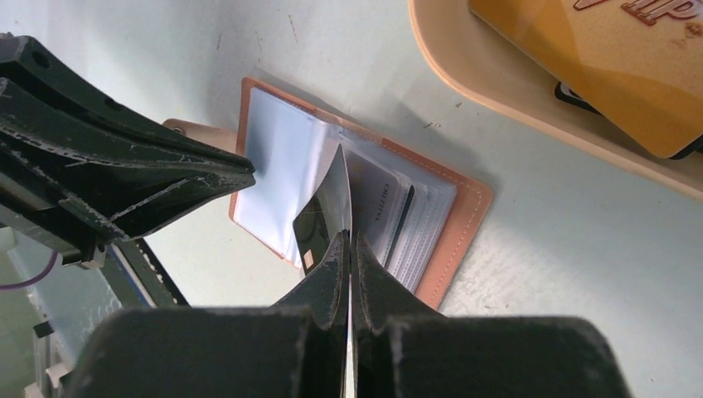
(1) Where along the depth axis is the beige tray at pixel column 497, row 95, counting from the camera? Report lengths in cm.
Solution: 11 centimeters.
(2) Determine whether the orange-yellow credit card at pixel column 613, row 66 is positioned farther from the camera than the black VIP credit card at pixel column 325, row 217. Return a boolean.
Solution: False
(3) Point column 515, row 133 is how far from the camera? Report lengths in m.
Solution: 0.14 meters.
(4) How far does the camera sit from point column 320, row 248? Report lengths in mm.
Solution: 171 millimeters.
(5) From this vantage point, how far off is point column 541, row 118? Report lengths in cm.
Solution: 10 centimeters.
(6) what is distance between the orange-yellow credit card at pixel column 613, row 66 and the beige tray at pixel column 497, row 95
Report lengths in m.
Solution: 0.03 meters.
